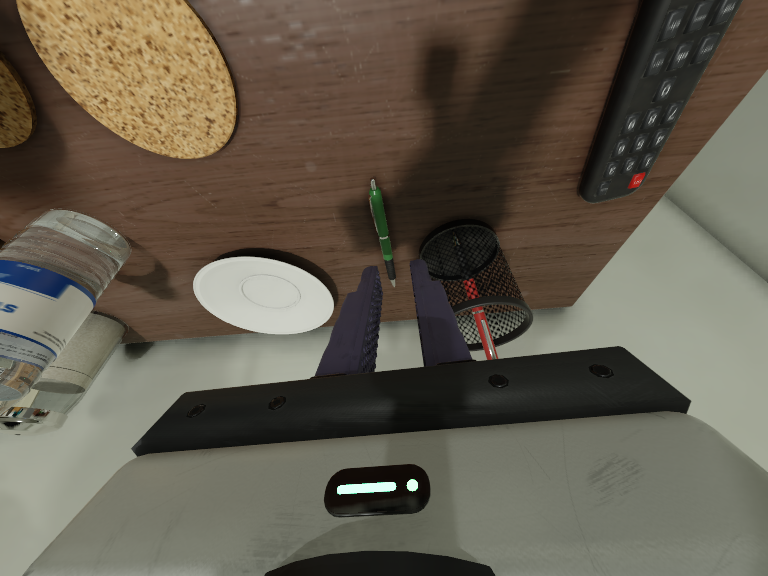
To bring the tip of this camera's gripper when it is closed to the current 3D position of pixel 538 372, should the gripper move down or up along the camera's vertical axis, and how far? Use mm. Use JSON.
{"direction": "down", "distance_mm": 29}

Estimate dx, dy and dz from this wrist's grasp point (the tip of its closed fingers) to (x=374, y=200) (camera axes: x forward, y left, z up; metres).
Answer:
(0.019, 0.017, 0.065)

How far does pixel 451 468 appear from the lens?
0.050m

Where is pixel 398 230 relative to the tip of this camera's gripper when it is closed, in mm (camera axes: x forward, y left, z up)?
(58, -5, 48)

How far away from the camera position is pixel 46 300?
0.631ft

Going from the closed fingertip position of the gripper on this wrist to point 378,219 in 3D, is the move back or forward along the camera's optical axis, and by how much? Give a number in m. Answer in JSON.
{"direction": "forward", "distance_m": 0.035}

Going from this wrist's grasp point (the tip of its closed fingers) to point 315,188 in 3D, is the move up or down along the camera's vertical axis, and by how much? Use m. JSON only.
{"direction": "up", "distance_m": 0.075}

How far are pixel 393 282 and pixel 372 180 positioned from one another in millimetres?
129

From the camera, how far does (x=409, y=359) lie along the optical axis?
0.377 m

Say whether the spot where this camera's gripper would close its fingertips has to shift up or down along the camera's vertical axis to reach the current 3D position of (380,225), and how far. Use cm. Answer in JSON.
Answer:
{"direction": "up", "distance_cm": 4.9}

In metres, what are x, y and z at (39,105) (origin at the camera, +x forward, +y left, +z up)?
(0.173, 0.218, 0.115)

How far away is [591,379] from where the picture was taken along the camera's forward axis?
0.064 meters

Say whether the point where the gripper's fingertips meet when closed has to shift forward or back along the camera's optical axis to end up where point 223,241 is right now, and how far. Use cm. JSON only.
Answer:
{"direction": "forward", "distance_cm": 5.9}

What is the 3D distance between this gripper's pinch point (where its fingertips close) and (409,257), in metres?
0.094

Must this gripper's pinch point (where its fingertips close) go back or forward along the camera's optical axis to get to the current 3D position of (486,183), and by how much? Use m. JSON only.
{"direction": "forward", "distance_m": 0.023}

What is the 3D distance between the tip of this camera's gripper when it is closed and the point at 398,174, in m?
0.085

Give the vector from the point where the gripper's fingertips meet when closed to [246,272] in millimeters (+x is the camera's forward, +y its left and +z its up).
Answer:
(81, 155, 9)

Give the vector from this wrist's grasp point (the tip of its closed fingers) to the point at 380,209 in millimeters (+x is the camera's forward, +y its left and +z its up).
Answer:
(27, 12, 60)
